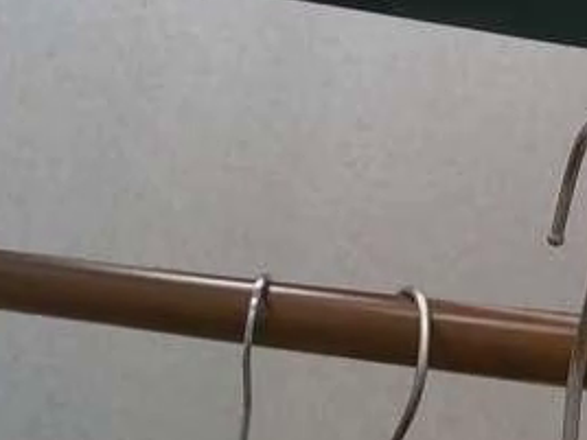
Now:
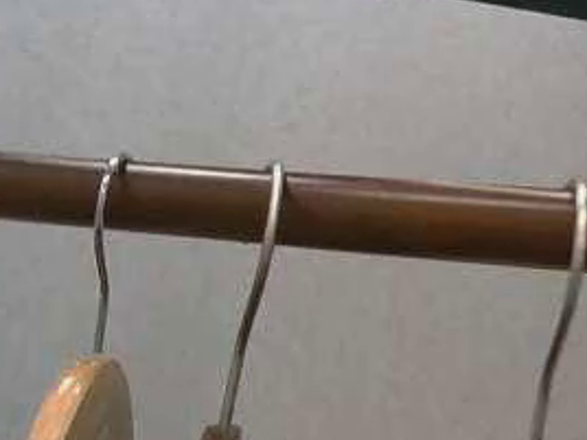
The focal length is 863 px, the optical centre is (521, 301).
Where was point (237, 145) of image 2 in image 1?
[300, 182]
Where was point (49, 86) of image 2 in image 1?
[121, 125]
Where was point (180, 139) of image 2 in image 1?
[245, 175]
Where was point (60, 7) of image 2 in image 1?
[132, 49]
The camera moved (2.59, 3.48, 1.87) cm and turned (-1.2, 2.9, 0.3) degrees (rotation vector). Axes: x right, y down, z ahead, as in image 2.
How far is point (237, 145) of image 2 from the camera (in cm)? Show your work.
In image 1: (300, 182)
Lens distortion: small
With the camera's turn undone = (300, 182) rotated by (1.2, -2.9, -0.3) degrees = (251, 163)
Parallax in y = 163 - 145 = 18 px
Pixels from centre = 163 - 301 = -138 px
Depth = (focal length * move down - pixels from centre * move ahead) / parallax = (863 * 3.48 - (-138) * 1.87) / 18 = (3003.24 - (-258.06)) / 18 = 3261.3 / 18 = 181.2 cm
